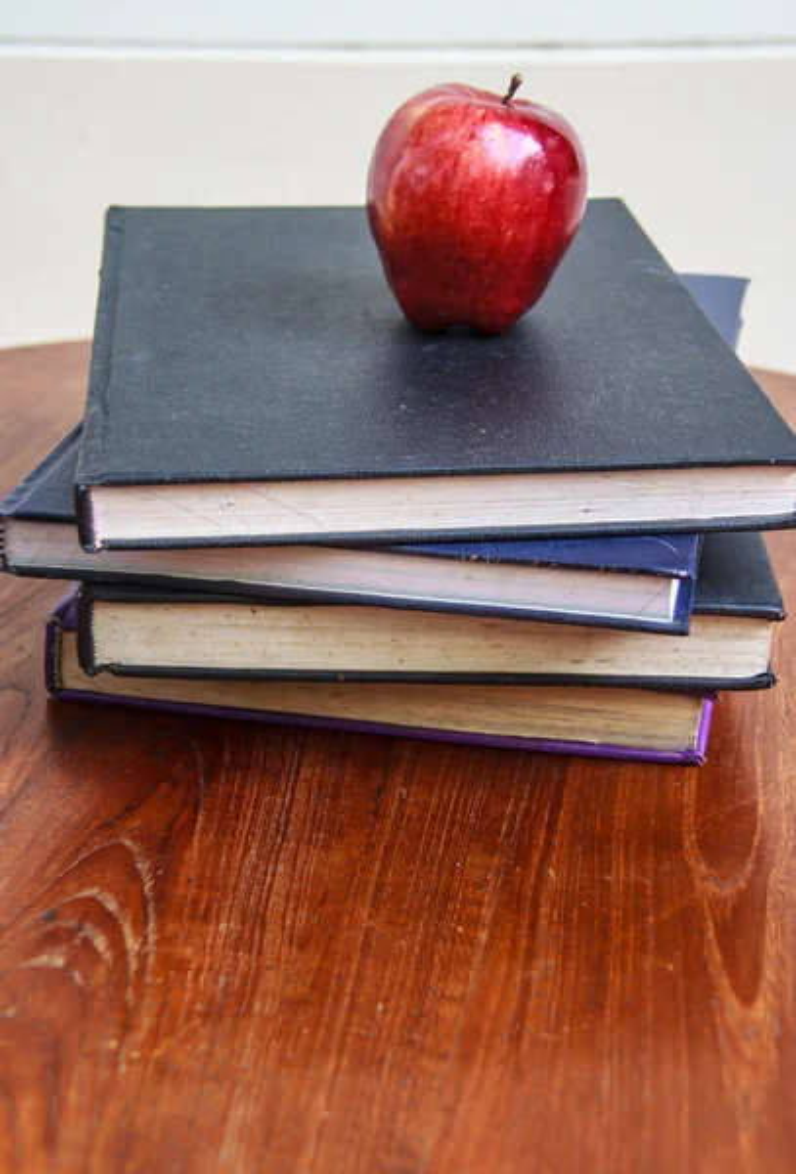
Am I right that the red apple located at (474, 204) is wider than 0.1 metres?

nope

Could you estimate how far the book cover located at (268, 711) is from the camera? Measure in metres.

0.613 metres

